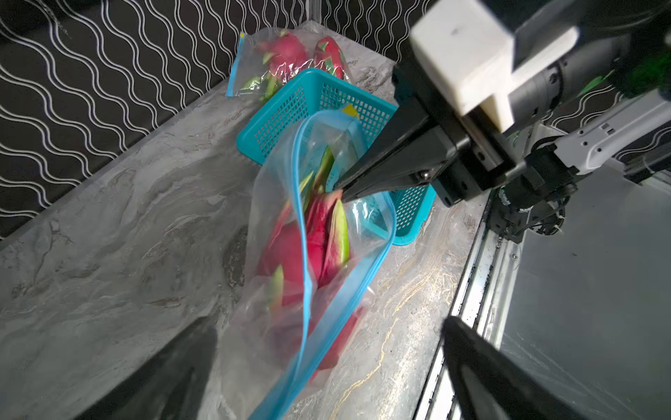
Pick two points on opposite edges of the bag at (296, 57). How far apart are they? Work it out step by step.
Real size ≈ 27.1 cm
Endpoints: (231, 71), (340, 48)
Size in pixels = √((340 - 231)² + (71 - 48)²) = 111 px
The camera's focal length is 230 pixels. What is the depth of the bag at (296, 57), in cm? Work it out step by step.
Distance = focal length × real size / size in pixels = 230 × 27.1 / 111 = 56.2 cm
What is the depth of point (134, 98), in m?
0.505
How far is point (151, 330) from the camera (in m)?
0.371
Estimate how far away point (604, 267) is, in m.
0.474
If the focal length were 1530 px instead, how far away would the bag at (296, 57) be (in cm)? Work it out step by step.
Distance = focal length × real size / size in pixels = 1530 × 27.1 / 111 = 373.5 cm
